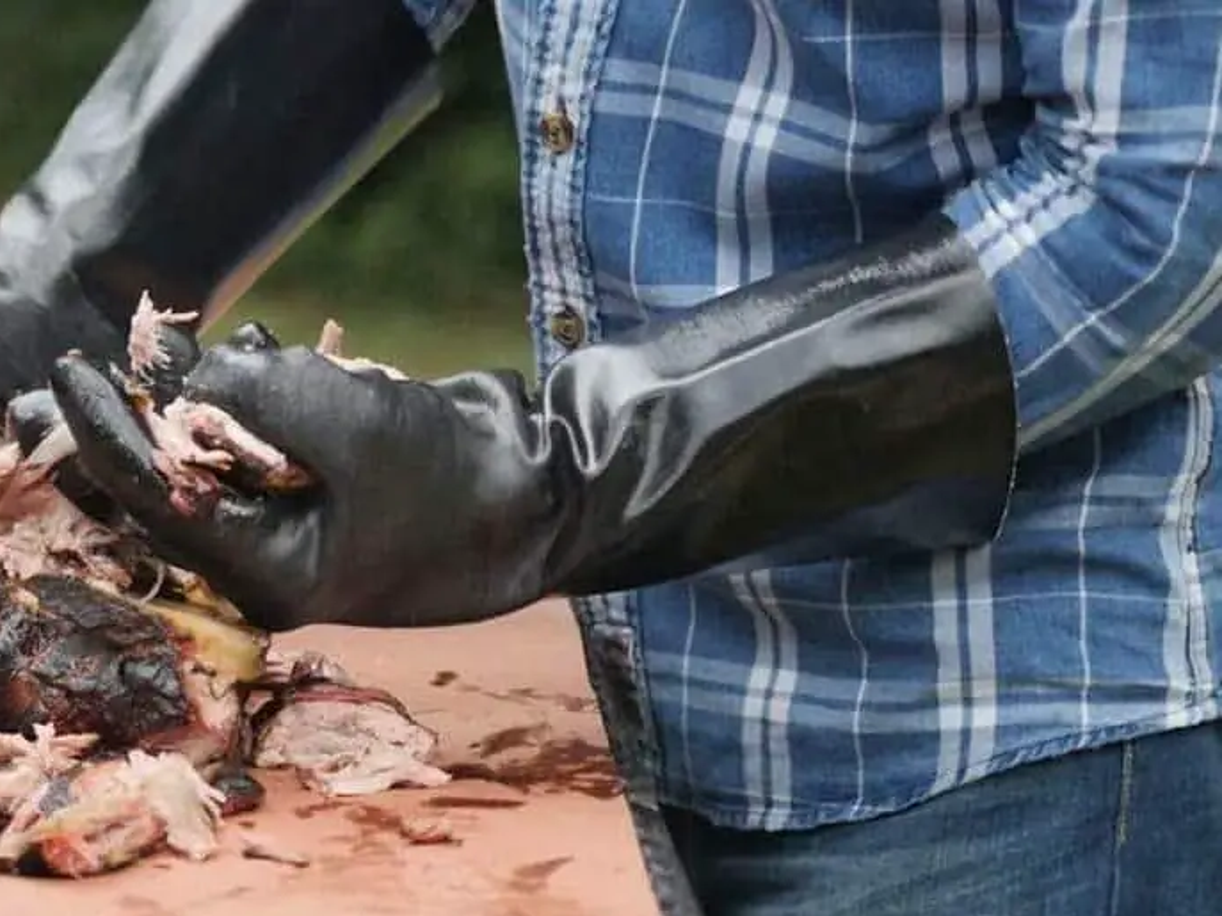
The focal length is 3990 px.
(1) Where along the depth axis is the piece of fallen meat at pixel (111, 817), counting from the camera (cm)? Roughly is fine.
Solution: 144 centimeters
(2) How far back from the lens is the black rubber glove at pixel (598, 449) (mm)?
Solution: 1446 millimeters
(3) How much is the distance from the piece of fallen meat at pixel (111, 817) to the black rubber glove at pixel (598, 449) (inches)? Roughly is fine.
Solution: 9 inches
